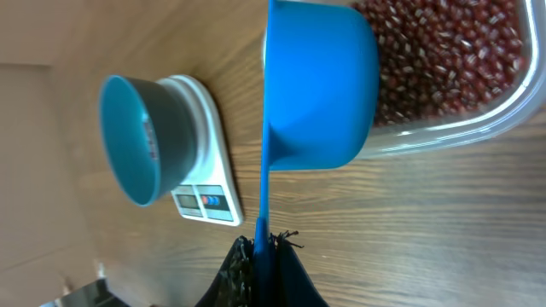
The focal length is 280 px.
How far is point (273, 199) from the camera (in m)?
0.34
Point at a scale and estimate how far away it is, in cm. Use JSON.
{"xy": [206, 197], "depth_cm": 40.5}
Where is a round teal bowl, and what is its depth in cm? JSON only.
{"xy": [135, 141], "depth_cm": 42.4}
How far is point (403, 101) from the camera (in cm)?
19.1
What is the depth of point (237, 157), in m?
0.37
